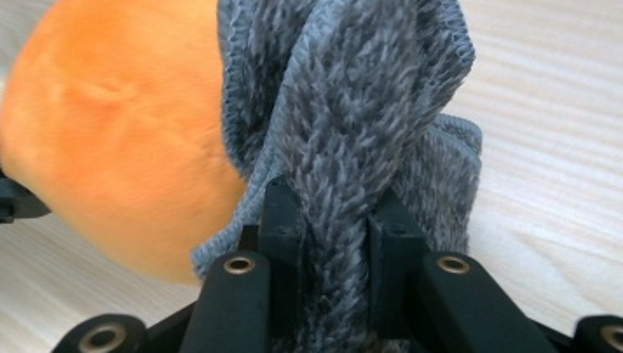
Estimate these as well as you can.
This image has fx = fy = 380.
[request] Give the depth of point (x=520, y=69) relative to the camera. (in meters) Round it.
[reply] ~0.23 meters
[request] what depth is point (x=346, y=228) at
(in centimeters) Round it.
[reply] ~8 centimeters
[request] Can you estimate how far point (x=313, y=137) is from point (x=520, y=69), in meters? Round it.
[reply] ~0.20 meters
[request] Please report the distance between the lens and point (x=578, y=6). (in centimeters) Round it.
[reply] ~25 centimeters
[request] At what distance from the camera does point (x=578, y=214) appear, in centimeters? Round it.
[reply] ~19 centimeters
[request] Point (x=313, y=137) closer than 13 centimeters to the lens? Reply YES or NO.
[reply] YES
